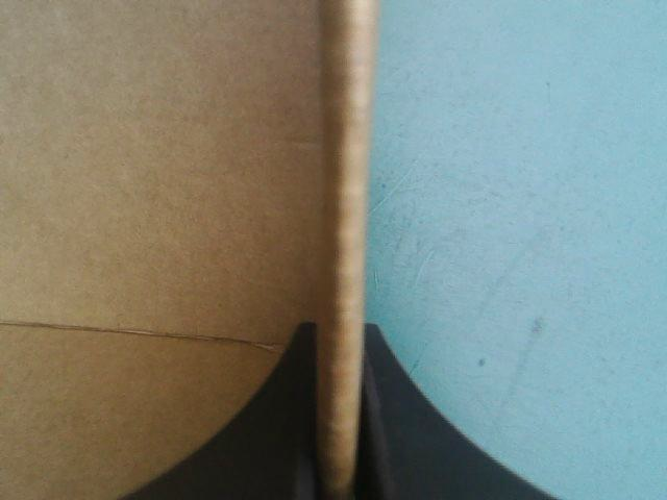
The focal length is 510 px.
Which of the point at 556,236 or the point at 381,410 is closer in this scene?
the point at 381,410

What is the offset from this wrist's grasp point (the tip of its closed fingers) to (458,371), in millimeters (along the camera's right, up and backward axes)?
(70, -51, -173)

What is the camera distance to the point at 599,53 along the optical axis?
0.32 meters

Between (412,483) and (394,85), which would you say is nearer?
(412,483)

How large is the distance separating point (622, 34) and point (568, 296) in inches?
6.42

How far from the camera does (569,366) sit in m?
0.29

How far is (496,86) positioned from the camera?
31.5cm

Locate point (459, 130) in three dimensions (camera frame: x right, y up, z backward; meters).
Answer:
(0.077, 0.058, -0.313)

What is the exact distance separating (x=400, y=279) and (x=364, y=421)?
222 millimetres

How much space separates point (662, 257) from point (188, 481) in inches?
12.40

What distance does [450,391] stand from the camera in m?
0.29

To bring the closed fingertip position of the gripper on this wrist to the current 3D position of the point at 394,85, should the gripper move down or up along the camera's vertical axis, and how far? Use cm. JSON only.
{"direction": "up", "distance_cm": 11.9}

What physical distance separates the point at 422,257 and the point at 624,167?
0.13 meters

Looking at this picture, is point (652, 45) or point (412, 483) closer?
point (412, 483)

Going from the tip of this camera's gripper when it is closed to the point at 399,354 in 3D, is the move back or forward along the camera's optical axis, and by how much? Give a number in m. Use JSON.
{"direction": "forward", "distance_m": 0.176}

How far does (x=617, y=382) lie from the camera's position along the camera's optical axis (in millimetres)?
291

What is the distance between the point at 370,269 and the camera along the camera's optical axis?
0.30 meters

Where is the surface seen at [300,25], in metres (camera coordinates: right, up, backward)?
(-0.009, 0.058, -0.150)

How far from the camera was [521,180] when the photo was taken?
30.8 centimetres

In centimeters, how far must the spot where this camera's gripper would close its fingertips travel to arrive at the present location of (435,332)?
18.8

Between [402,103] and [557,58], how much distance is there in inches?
3.82

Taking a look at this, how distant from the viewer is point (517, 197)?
307 mm

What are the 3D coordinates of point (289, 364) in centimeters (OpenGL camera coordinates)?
(-0.8, -2.6, -9.6)

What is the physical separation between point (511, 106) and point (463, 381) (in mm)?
166

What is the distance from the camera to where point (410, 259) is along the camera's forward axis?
0.30 meters
